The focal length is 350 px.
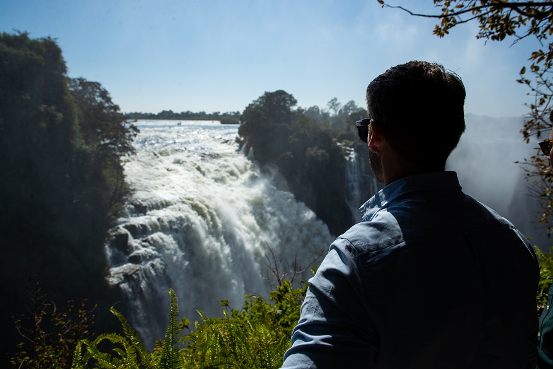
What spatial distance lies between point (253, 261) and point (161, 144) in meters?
10.6

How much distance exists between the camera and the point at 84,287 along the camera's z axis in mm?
10789

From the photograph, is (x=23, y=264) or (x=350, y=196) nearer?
(x=23, y=264)

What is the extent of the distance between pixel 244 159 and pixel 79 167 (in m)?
11.2

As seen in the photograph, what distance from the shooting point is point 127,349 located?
4.67ft

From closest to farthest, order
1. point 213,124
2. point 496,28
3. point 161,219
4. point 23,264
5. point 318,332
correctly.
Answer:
1. point 318,332
2. point 496,28
3. point 23,264
4. point 161,219
5. point 213,124

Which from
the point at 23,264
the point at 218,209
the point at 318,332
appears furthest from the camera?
the point at 218,209

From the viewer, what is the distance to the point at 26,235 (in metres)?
10.6

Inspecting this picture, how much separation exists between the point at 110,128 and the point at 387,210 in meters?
15.6

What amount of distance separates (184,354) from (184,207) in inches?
478

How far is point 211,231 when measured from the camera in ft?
44.9

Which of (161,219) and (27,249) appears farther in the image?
(161,219)

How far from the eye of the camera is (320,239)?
2014 cm

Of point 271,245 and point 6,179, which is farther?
point 271,245

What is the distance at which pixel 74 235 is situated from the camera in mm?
11477

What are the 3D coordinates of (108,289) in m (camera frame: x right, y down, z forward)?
(-5.08, 3.17, 10.58)

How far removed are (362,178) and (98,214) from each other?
19.5 meters

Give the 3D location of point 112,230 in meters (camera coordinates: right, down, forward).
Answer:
(-5.66, 1.58, 12.05)

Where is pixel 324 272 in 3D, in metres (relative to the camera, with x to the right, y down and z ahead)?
(0.11, 0.20, 0.80)

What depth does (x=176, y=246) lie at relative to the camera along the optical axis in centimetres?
1217

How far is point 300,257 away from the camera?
18.0 metres

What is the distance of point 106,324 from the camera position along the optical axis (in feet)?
34.2

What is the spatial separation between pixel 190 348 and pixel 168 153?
721 inches
